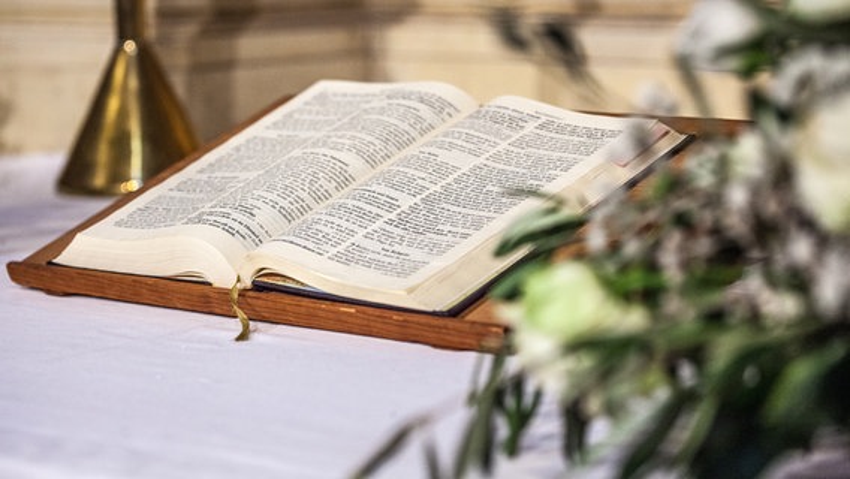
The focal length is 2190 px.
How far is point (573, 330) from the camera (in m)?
0.858
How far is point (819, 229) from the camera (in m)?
0.871
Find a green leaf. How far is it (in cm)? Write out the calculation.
Location: (802, 389)
Opposite edges: (777, 428), (834, 342)
Apparent size = sqrt((834 - 777)^2 + (428 - 342)^2) = 103 px
Real size: about 4.1 cm
Depth = focal length * real size / apparent size = 2190 * 4.1 / 103 = 87.2 cm
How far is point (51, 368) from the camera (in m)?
1.207
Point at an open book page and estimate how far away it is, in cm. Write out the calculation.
Location: (442, 205)
Opposite edges: (244, 274), (648, 124)
Apparent size = sqrt((648 - 244)^2 + (274 - 124)^2) = 431 px
Real size: about 25.8 cm
Depth = focal length * real size / apparent size = 2190 * 25.8 / 431 = 131.1 cm
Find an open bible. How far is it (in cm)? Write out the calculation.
Location: (368, 193)
Opposite edges: (54, 261), (683, 139)
Apparent size = sqrt((683 - 54)^2 + (261 - 139)^2) = 641 px
Real size: about 39.6 cm
Depth = focal length * real size / apparent size = 2190 * 39.6 / 641 = 135.3 cm
